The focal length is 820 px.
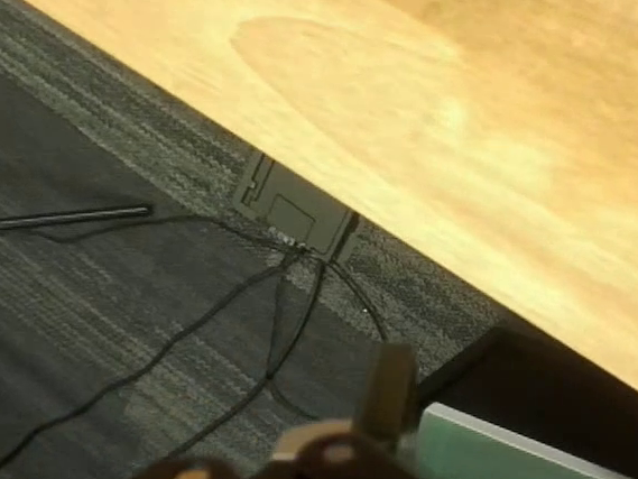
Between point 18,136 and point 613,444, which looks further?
point 18,136

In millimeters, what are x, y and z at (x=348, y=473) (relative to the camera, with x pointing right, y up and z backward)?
(4, -31, -110)

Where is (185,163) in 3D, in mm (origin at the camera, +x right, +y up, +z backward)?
(-183, 107, -1230)

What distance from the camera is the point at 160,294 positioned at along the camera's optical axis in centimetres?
128.5

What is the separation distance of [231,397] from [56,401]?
33.2 centimetres

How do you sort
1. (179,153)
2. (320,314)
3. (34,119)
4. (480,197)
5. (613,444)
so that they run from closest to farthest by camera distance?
(480,197), (613,444), (320,314), (179,153), (34,119)

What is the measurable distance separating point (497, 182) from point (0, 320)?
130.6 cm

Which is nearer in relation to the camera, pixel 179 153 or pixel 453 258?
pixel 453 258

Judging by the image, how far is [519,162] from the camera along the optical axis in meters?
0.275

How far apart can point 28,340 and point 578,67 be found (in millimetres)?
1301

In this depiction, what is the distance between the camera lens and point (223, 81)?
1.072ft

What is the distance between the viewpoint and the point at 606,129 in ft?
0.849

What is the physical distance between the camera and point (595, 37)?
10.12 inches

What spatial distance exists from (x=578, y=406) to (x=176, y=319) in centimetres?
65.8

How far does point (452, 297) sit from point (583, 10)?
0.822m

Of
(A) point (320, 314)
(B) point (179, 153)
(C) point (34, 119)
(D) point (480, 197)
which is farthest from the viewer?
(C) point (34, 119)

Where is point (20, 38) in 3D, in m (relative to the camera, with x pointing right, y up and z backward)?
(-0.430, 0.295, -1.339)

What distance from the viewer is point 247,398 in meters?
1.239

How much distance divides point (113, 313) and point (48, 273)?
0.428 feet

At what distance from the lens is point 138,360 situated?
1324 mm

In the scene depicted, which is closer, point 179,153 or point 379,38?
point 379,38

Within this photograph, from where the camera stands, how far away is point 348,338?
114.4cm

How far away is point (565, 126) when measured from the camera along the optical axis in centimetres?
26.5
